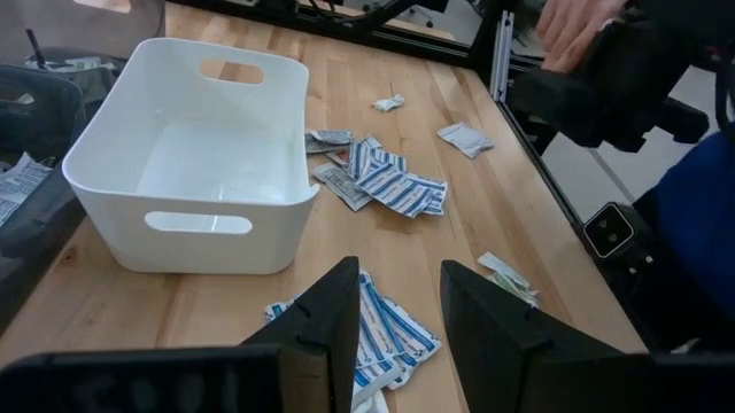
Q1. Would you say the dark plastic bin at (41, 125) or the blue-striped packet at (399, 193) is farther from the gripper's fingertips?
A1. dark plastic bin

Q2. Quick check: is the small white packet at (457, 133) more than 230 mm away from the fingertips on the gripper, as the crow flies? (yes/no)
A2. Yes.

